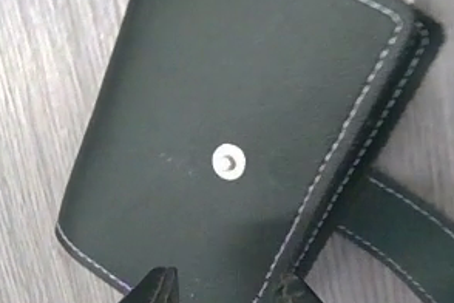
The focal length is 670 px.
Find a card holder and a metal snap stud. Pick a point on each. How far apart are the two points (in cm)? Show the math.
Card holder: at (271, 57), depth ≈ 15.6 cm
Metal snap stud: at (229, 156), depth ≈ 16.7 cm
Difference in the image plane ≈ 2.4 cm
Depth difference = 16.7 − 15.6 = 1.1 cm
Straight-line distance = √(difference in the image plane² + depth difference²) = √(2.4² + 1.1²) = 2.6 cm
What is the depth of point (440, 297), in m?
0.168
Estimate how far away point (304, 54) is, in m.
0.153
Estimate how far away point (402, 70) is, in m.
0.156
